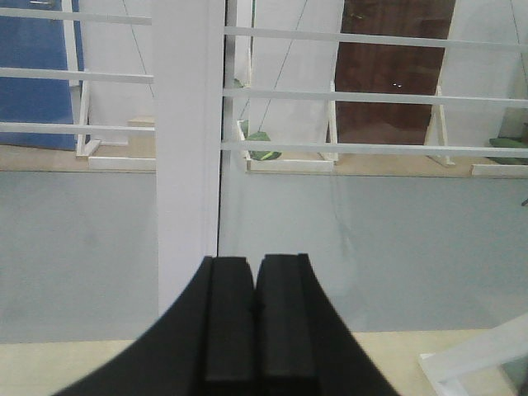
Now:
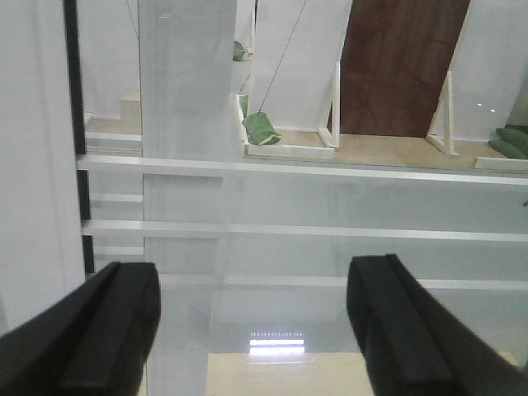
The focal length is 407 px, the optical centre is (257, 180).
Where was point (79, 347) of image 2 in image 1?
on the gripper
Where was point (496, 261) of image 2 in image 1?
[473, 120]
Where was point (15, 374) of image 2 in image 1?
on the gripper
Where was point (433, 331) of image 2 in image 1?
on the gripper
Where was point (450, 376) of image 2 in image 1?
on the gripper
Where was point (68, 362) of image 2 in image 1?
on the gripper
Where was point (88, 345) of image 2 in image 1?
on the gripper
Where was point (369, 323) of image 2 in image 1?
on the gripper
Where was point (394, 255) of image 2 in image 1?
on the gripper
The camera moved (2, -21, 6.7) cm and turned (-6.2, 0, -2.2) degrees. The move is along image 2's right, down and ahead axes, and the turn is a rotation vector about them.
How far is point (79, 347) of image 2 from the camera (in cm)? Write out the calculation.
Same point in image 1: it moves with the camera, so can't triangulate
Depth by eye ≈ 8.3 cm
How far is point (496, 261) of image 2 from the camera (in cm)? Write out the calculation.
Same point in image 1: (473, 120)
Lens distortion: small
With the camera's turn undone = (473, 120) rotated by (6.2, 0, 2.2) degrees = (481, 83)
Shift in y = 83 − 261 = -178 px
Pixels from centre = 83 − 180 = -97 px
Depth = (focal length × move down − pixels from centre × move ahead) / shift = (407 × (-21) − (-97) × 6.7) / (-178) = (-8547 − (-649.9)) / (-178) = -7897.1 / (-178) = 44.4 cm
